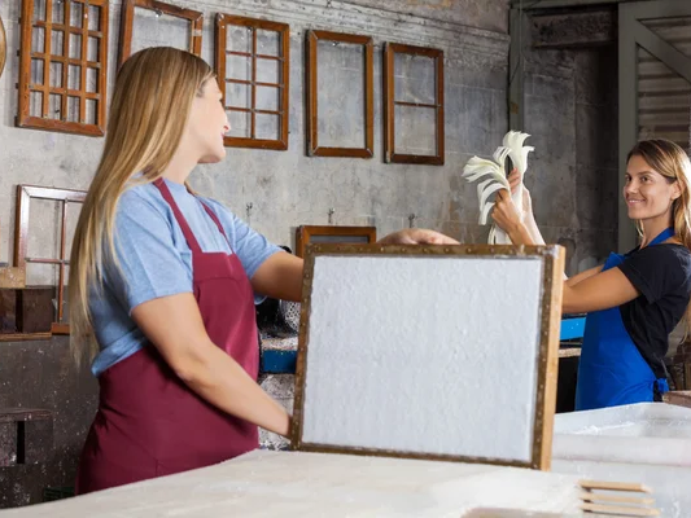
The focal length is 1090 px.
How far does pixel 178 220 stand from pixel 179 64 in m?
0.31

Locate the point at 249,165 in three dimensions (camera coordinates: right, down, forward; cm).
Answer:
(-75, -74, 860)

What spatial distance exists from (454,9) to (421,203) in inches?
74.5

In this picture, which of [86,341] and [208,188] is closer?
[86,341]

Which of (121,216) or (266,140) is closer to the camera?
(121,216)

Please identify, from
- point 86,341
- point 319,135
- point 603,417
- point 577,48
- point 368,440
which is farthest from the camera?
point 577,48

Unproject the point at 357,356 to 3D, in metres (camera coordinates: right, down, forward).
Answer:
(0.02, 0.17, 1.88)

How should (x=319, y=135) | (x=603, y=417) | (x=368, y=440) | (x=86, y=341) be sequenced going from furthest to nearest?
1. (x=319, y=135)
2. (x=603, y=417)
3. (x=86, y=341)
4. (x=368, y=440)

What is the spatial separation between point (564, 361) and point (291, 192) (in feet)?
10.5

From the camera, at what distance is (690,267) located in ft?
10.8

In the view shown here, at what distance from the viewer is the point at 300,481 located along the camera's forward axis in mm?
1648

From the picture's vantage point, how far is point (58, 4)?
739 centimetres

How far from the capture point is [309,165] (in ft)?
29.4

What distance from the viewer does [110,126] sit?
209 centimetres

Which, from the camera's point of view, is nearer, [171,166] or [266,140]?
[171,166]

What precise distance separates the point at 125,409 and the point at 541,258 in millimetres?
816

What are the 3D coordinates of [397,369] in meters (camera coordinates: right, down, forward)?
(0.09, 0.19, 1.85)

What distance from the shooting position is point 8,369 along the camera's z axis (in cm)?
706

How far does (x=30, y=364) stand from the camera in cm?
716

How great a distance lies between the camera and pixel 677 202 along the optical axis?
3406mm

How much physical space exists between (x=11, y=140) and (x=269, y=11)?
251cm

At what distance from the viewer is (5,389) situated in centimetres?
703

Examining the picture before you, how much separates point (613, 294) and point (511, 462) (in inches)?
60.7
